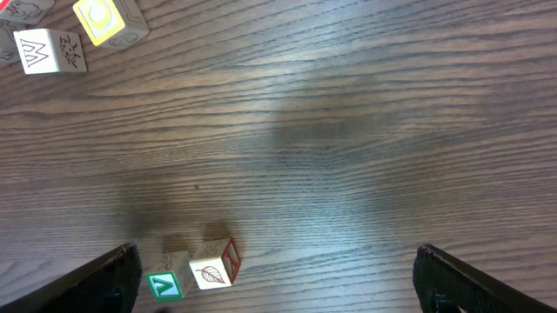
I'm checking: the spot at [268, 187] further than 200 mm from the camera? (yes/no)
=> Yes
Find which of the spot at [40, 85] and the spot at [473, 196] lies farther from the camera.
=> The spot at [40, 85]
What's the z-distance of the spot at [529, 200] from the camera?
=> 207 mm
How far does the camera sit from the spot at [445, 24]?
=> 184 mm
